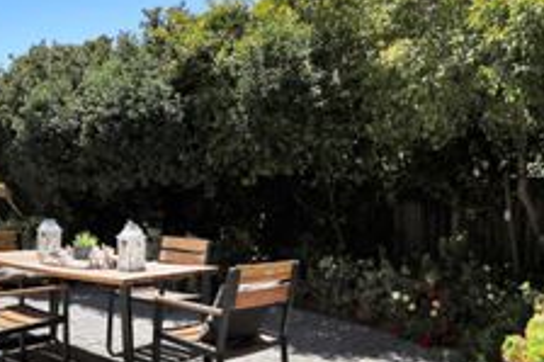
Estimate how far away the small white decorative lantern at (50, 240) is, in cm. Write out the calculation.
Edges: (49, 218), (49, 256)
Physical span ≈ 30.1 cm
Span in pixels = 256 - 218 = 38 px
Focal length ≈ 560 px
Distance from the camera = focal length · physical span / span in pixels = 560 · 30.1 / 38 = 443.6 cm
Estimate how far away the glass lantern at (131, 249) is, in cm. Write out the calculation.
Edges: (130, 219), (130, 271)
Physical span ≈ 35.4 cm
Span in pixels = 271 - 219 = 52 px
Distance from the camera = focal length · physical span / span in pixels = 560 · 35.4 / 52 = 381.2 cm
